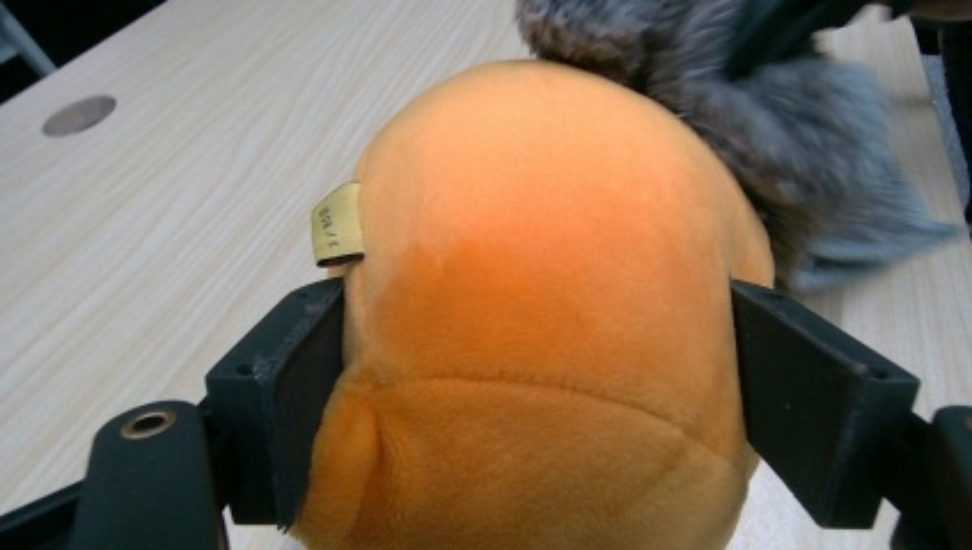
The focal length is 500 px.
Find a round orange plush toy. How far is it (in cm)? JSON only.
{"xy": [530, 429], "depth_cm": 7.2}
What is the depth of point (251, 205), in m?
0.265
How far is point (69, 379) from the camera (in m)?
0.207
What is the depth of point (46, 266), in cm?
25.4
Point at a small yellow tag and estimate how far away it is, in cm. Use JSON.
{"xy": [335, 218], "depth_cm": 9.0}
